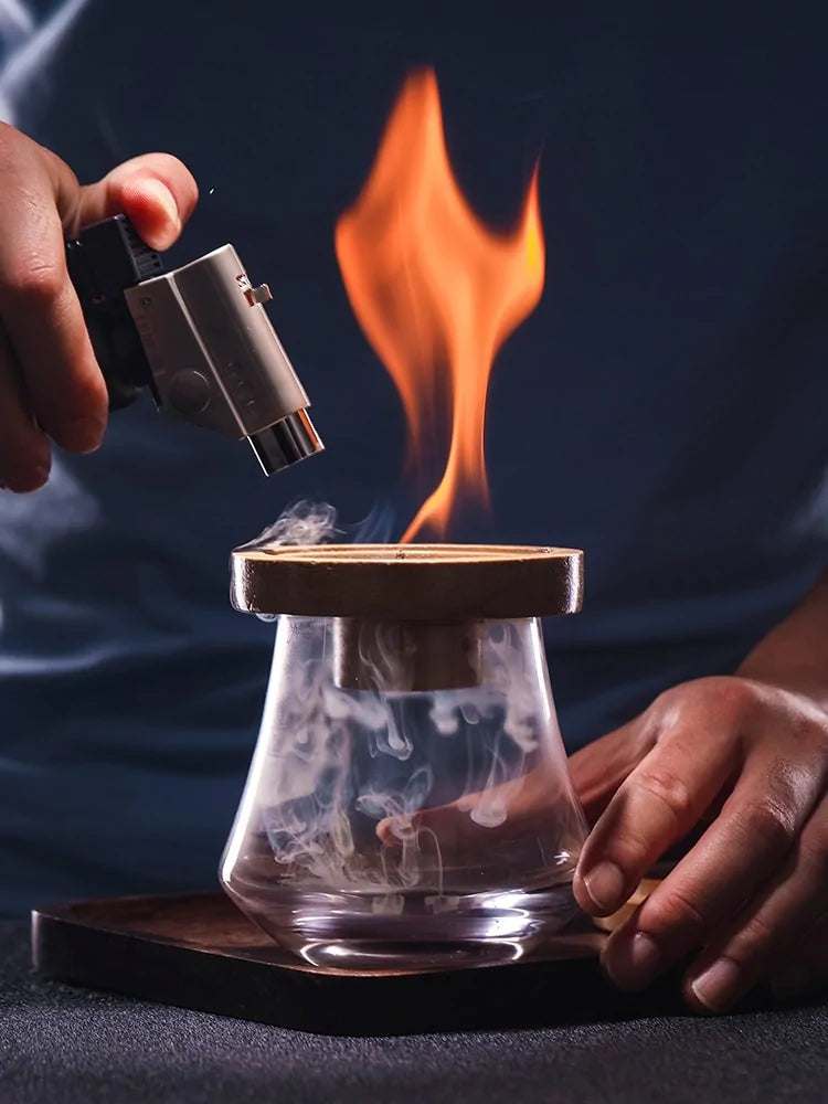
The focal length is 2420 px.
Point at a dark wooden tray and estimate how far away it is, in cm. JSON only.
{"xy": [310, 995], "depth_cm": 62.2}
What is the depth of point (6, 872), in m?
0.855
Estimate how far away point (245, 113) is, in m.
0.876
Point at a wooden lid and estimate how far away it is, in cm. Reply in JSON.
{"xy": [410, 581], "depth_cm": 61.2}
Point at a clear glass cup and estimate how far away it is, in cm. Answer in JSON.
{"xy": [406, 797], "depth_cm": 62.1}
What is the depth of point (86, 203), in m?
0.740
